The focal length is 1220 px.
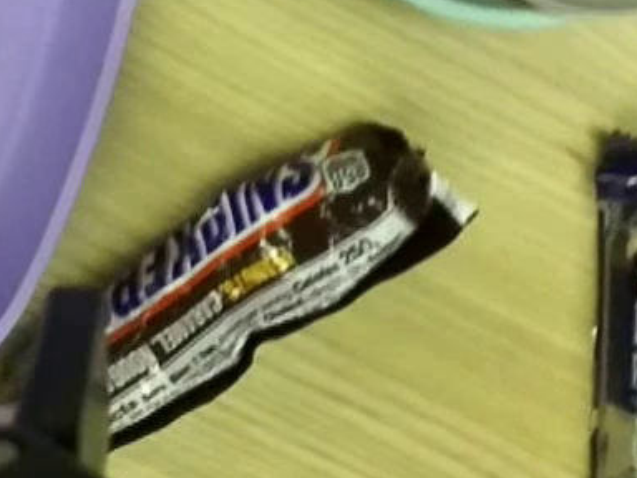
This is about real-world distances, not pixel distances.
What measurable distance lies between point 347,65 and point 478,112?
0.118 ft

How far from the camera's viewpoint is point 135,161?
0.293 meters

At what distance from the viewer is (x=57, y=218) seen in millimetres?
264

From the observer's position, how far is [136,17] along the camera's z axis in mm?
282

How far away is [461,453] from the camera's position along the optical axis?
339 millimetres

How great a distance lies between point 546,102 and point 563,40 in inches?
0.62

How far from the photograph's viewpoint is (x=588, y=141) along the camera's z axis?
1.035 feet

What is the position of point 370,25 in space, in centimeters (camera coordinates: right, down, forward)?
(1.2, -5.1, 29.4)

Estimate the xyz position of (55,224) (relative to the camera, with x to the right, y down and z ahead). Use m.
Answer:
(-0.058, -0.003, 0.263)

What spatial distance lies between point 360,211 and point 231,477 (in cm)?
9.1

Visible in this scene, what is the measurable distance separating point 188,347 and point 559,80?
11.3cm

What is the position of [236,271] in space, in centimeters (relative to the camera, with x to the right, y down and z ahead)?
(-2.0, 0.8, 28.6)

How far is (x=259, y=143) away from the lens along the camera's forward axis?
0.977 ft

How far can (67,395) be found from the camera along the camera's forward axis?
0.420 ft

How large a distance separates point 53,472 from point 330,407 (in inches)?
8.50

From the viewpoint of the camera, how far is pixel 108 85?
26.1cm

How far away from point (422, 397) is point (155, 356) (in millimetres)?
82

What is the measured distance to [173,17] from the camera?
0.284m
